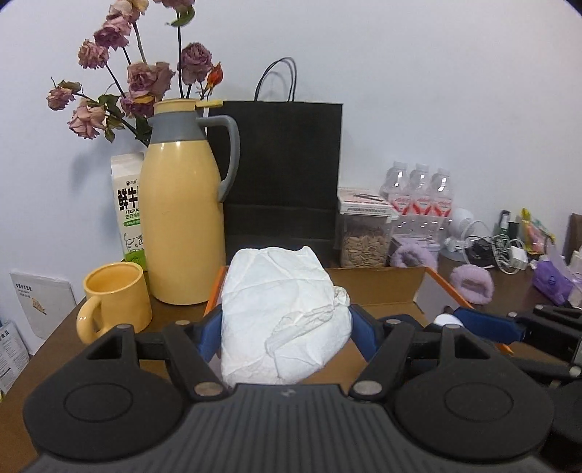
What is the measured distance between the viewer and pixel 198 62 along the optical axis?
333 mm

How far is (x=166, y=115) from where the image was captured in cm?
32.2

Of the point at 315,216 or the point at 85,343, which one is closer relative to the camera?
the point at 85,343

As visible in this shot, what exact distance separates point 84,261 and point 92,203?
195 mm

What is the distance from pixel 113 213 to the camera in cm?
60.4

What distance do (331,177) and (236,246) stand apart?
0.227 metres

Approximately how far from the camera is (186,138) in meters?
0.338

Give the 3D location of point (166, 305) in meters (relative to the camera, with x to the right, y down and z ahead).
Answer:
(-0.194, 0.099, 0.390)

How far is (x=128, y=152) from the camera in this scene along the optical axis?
1.814 ft

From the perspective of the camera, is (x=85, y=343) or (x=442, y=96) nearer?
(x=85, y=343)

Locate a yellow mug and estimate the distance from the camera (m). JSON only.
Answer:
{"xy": [114, 300], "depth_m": 0.286}

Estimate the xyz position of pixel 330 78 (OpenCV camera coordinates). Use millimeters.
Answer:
(89, -361, 514)

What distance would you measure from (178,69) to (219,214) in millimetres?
251

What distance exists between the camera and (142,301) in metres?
0.327

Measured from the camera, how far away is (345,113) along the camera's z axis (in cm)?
54.3

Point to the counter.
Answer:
(54, 349)

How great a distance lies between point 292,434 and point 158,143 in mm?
384

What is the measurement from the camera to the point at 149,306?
0.348 m

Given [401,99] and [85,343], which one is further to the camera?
[401,99]

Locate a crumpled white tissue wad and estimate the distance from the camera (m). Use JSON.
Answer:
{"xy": [283, 313], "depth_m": 0.128}
